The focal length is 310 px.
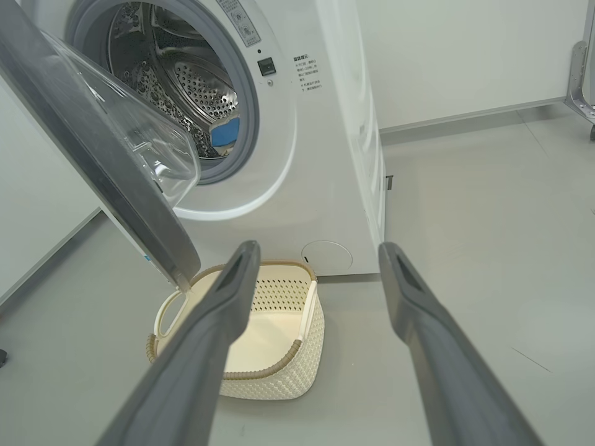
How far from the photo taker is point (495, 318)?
0.519 m

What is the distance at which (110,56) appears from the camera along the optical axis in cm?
56.8

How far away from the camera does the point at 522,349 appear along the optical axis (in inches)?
18.29

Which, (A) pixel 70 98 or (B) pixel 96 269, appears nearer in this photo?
(A) pixel 70 98

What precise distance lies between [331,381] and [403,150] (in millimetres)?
873

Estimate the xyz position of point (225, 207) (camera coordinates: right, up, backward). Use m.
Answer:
(-0.148, 0.032, -0.631)

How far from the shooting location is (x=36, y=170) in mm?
1170

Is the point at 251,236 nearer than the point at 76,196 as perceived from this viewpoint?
Yes

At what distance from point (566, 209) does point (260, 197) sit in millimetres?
692

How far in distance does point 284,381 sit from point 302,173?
1.117 ft

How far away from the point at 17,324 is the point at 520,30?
1.754m

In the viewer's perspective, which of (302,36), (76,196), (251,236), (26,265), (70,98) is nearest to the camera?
(70,98)

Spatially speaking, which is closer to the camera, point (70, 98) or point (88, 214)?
point (70, 98)

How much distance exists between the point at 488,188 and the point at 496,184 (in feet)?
0.096

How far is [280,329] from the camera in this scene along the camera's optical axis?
0.638 m

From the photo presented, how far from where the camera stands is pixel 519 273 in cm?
57.7

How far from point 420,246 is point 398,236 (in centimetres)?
6.6

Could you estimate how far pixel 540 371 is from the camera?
1.408 ft

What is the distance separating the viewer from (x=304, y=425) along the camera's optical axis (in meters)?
0.470

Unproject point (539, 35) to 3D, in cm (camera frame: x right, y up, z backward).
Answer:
(66.5, 51.8, -83.0)

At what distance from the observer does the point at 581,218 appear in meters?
0.639

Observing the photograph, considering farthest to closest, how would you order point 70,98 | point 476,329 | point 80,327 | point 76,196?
point 76,196, point 80,327, point 476,329, point 70,98

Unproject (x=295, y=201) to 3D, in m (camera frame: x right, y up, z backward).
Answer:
(-0.005, 0.041, -0.565)
